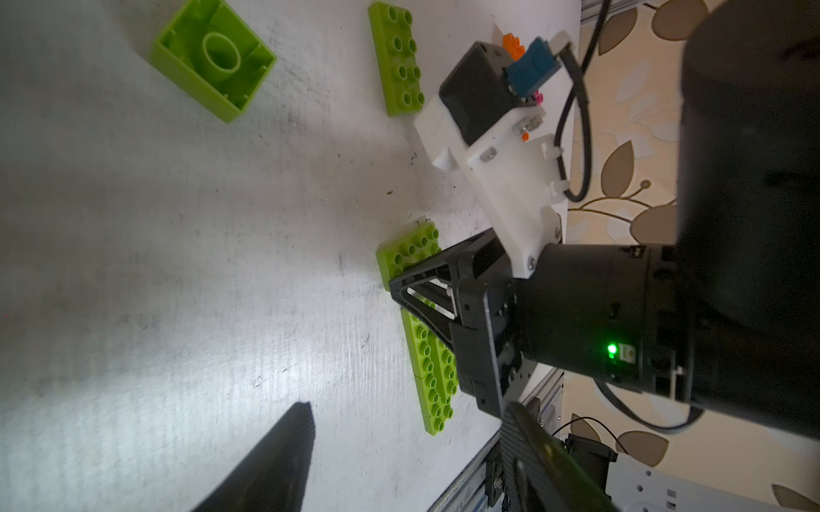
- Taking the top-left corner as the origin, which would have the minimum y pixel coordinate, the small green square brick at column 414, row 246 or the lime-green brick at column 212, row 56?
= the lime-green brick
- If the camera may only move in a straight line, which of the small green square brick at column 414, row 246 or the lime-green brick at column 212, row 56 is the shorter trip to bump?
= the lime-green brick
- Rotating the picture 90 degrees counterclockwise, which would sit farther left, the lime-green brick at column 212, row 56 or the small green square brick at column 414, row 246?
= the lime-green brick
- Assuming the lime-green brick at column 212, row 56 and the small green square brick at column 414, row 246 were identical in real size, which would cover more pixels, the lime-green brick at column 212, row 56 or the small green square brick at column 414, row 246?
= the lime-green brick
- If I put my fingers on the right side of the small green square brick at column 414, row 246, from the camera's view, are they between the small green square brick at column 414, row 246 and the lime-green brick at column 212, row 56?
= no
- If you rotated the image a full 360 degrees, which side of the small green square brick at column 414, row 246 would the lime-green brick at column 212, row 56 be on, left or right?
= left
